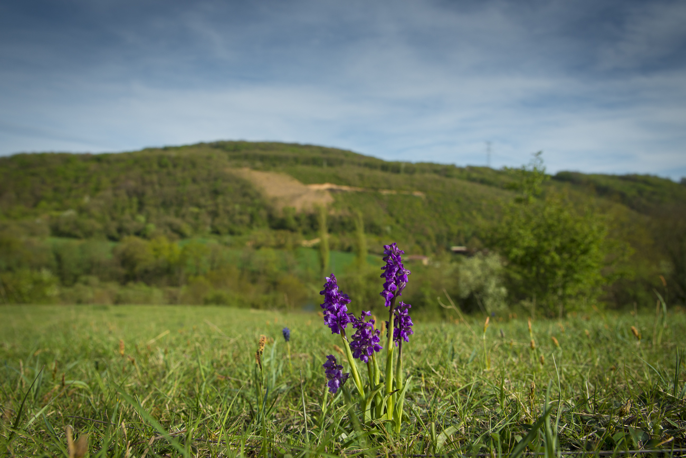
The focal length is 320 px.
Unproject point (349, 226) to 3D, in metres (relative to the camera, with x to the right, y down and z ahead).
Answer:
(1.30, -0.47, 63.62)

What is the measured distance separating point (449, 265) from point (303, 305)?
55.8ft

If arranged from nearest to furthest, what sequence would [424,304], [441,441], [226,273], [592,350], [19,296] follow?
[441,441] → [592,350] → [424,304] → [19,296] → [226,273]

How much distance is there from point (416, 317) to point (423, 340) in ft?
47.6

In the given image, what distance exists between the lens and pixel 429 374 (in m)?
2.29

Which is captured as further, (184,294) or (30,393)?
(184,294)

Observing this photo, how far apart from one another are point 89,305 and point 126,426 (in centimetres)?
2709

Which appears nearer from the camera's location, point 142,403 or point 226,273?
point 142,403

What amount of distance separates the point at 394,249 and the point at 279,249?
179 feet

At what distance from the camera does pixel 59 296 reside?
3064 cm

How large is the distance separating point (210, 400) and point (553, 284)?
727 inches

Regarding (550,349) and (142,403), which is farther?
(550,349)

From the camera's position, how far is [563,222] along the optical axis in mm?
16172

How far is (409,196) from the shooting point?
3066 inches

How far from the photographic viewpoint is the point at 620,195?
6162 centimetres

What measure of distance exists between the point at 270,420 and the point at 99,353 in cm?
348

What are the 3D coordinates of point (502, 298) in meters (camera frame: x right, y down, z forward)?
(10.32, 4.50, 20.89)

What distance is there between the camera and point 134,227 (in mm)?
60906

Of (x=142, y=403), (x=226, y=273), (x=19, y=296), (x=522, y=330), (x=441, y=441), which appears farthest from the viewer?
(x=226, y=273)

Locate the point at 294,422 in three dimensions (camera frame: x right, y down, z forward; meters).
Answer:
(-0.26, 1.05, 1.75)

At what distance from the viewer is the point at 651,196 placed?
61094 millimetres

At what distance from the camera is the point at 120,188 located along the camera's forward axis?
72938 mm

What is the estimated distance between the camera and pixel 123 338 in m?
4.83
